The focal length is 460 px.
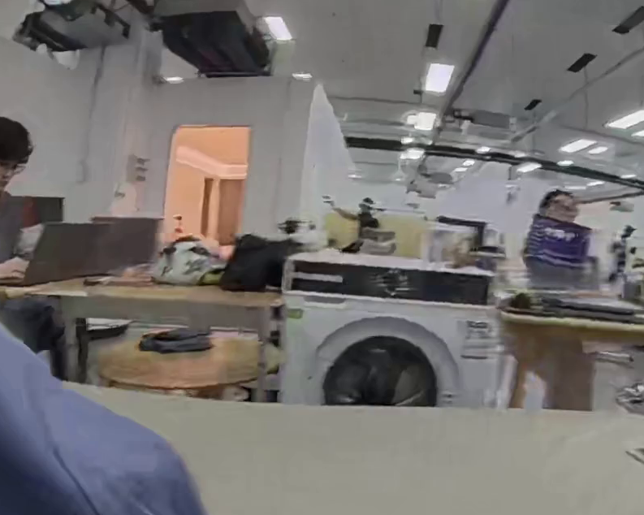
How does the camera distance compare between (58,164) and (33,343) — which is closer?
(33,343)

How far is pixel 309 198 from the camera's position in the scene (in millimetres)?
6618

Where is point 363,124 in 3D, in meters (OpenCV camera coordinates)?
(0.668, -2.364, 8.041)

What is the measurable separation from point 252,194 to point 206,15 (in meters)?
2.45

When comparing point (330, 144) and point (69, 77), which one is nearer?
point (69, 77)

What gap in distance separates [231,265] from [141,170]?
5.50 meters

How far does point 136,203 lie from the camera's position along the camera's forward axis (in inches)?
244.13

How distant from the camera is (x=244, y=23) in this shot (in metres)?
5.05

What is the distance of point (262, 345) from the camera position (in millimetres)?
1520

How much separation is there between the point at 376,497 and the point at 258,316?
0.90m

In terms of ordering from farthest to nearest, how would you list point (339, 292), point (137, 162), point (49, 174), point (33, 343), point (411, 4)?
point (411, 4) > point (137, 162) > point (49, 174) > point (33, 343) > point (339, 292)

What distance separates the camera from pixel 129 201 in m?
6.05

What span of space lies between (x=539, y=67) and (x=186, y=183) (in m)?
6.52

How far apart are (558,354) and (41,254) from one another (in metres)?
1.92

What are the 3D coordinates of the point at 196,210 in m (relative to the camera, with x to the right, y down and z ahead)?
(-1.831, -0.704, 6.636)

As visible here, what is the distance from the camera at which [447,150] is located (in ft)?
25.62

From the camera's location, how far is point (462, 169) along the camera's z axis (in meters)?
7.89

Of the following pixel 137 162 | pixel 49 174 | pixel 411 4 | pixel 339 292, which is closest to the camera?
pixel 339 292

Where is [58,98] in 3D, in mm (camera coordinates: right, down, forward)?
(-3459, -2143, 5332)

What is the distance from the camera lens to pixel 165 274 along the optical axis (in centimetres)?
145.4

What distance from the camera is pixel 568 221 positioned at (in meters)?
1.81

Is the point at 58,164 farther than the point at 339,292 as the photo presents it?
Yes

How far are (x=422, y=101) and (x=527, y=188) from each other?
2402mm
